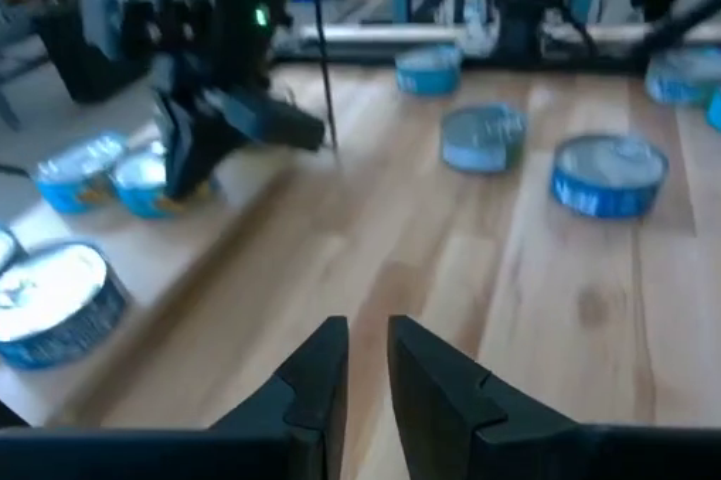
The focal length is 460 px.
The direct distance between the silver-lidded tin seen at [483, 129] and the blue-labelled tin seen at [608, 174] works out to 4.9 inches.
